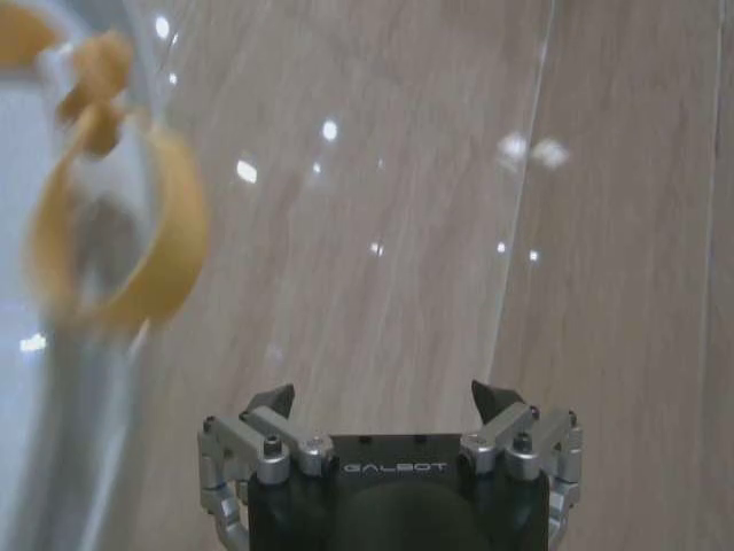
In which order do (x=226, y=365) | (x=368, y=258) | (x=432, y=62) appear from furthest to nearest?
(x=432, y=62)
(x=368, y=258)
(x=226, y=365)

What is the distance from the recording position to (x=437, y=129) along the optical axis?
0.80 metres

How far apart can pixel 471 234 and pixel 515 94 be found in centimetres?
29.7

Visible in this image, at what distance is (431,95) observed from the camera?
2.641ft

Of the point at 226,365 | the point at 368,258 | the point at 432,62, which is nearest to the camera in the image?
the point at 226,365

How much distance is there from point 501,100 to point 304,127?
0.46m

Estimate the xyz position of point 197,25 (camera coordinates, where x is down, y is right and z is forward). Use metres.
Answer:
(-0.335, -0.310, 0.661)

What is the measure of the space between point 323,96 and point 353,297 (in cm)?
30.0

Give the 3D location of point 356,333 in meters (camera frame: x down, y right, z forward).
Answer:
(0.076, -0.028, 0.676)

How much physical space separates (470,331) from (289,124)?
0.46 meters

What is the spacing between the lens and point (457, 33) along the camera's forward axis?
2.787 ft

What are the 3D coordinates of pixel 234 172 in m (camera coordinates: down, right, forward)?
(-0.137, -0.240, 0.651)

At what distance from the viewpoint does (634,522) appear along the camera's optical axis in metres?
0.45

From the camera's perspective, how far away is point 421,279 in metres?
0.73

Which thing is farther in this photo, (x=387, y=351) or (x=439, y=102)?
(x=439, y=102)

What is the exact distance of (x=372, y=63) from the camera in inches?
30.32

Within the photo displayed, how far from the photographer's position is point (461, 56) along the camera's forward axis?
0.84 metres

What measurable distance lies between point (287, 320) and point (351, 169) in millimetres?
251

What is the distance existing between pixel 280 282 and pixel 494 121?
0.55m

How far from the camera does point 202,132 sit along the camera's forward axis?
25.13 inches

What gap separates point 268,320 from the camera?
63.2 centimetres
